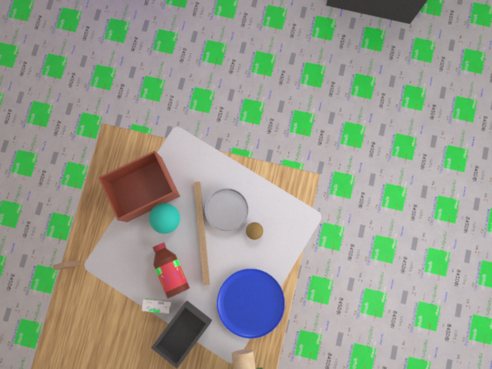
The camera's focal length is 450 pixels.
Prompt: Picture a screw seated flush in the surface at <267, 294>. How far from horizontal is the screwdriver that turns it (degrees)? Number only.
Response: 90

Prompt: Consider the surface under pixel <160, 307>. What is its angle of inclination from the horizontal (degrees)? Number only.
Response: 0

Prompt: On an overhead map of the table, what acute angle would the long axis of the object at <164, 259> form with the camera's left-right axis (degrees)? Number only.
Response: 66

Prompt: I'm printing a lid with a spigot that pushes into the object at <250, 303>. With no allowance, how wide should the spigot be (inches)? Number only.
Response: 6.2

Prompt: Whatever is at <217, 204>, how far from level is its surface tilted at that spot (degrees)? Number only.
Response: 0

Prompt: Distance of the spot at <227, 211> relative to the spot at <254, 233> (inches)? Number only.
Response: 3.6

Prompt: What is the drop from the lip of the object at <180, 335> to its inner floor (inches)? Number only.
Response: 1.4

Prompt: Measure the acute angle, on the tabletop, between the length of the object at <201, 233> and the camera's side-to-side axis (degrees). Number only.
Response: 84

